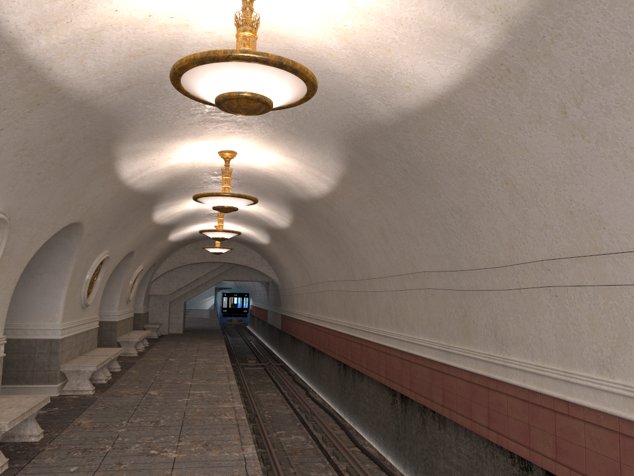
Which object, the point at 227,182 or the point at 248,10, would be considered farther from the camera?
the point at 227,182

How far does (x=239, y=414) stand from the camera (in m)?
8.34

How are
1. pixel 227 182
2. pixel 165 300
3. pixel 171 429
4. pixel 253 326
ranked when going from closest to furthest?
pixel 171 429, pixel 227 182, pixel 165 300, pixel 253 326

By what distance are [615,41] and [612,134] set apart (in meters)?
0.68

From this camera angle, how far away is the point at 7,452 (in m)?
6.17

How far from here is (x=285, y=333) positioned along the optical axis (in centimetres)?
2287

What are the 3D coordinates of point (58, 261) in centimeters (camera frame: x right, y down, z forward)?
(-443, 40, 942)

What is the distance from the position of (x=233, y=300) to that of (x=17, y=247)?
33.1 metres

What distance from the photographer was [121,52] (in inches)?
180

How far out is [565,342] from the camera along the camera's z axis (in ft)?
15.5

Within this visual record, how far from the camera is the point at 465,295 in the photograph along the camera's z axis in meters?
6.49

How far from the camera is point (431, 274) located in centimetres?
733

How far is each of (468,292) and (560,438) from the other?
1990 mm

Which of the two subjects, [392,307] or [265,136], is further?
[392,307]

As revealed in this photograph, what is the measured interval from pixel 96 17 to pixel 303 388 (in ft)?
46.1

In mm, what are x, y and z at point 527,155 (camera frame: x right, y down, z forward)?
(1672, -656, 4355)

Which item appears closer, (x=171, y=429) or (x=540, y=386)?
(x=540, y=386)

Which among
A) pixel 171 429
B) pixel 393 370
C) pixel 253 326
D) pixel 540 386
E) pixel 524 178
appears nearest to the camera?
pixel 524 178

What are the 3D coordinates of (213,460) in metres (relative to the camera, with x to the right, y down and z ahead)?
(-1.13, 2.43, 6.01)

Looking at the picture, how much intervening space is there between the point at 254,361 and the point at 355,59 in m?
19.2

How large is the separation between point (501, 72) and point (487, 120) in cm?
60

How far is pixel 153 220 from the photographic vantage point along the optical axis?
12939 mm

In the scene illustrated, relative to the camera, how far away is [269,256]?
2106cm
